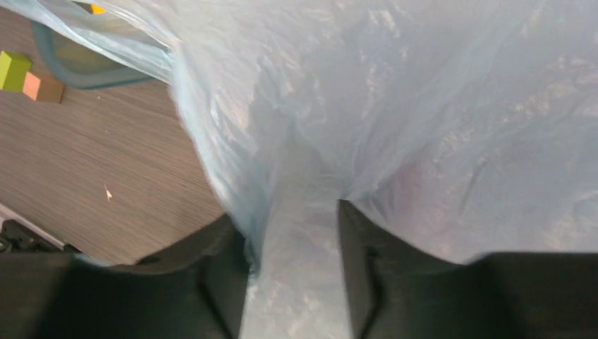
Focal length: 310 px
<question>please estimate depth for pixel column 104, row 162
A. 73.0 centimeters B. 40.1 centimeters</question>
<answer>B.</answer>
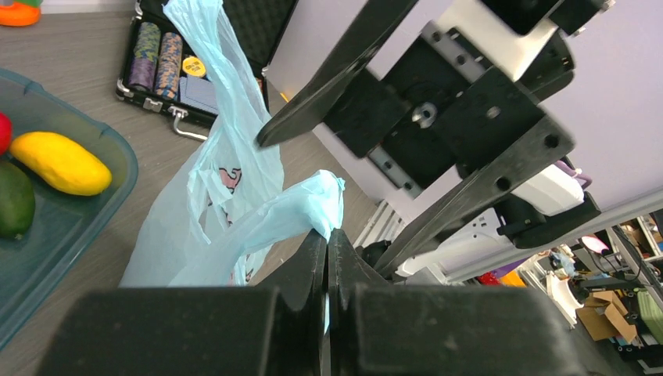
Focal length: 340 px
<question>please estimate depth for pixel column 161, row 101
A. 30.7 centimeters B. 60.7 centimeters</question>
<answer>B.</answer>
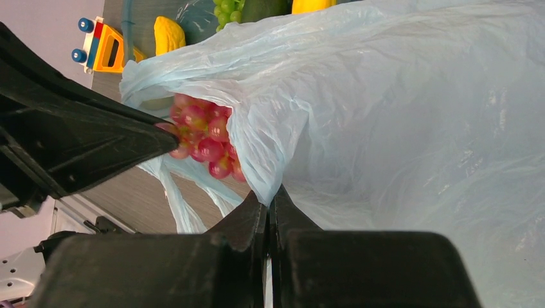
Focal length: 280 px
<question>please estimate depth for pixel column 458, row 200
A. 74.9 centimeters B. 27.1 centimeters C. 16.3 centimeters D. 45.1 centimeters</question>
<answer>B.</answer>
